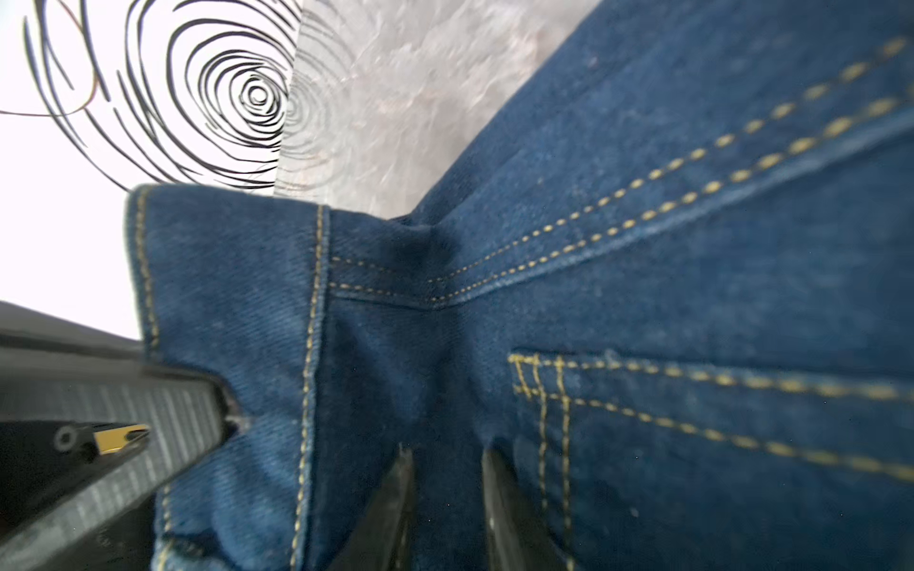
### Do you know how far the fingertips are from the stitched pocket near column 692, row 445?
6.3 cm

